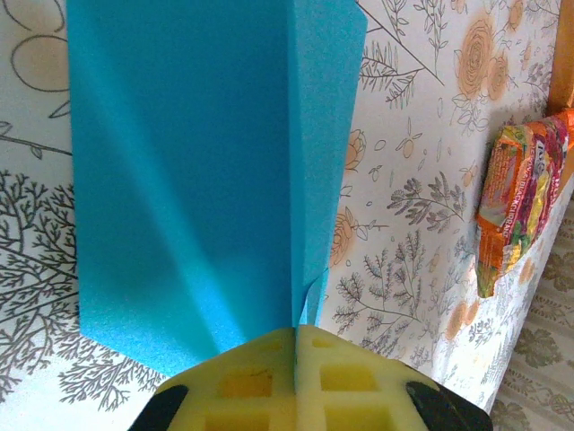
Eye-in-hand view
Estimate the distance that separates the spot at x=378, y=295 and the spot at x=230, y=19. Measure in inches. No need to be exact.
6
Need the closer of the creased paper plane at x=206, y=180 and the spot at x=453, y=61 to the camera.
creased paper plane at x=206, y=180
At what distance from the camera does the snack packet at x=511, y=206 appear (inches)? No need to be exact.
10
